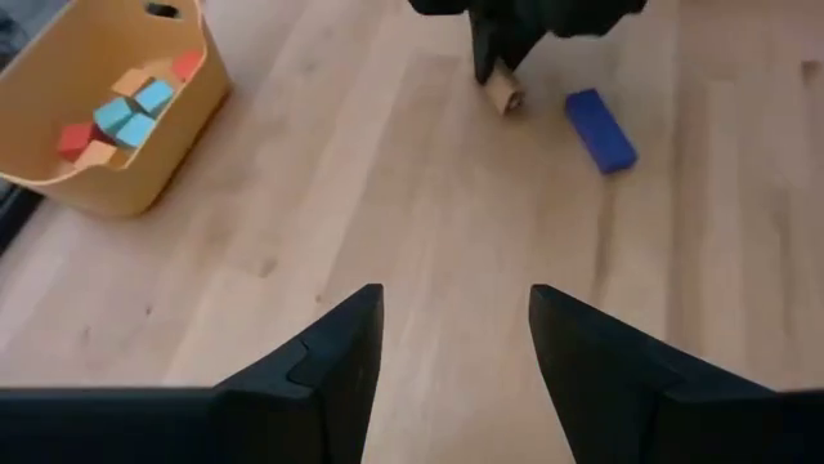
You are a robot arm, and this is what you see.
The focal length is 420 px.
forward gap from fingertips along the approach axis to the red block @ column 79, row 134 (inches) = 11.2
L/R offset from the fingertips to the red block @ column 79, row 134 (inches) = left 12.4
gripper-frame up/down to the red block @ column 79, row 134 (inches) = up 0.6
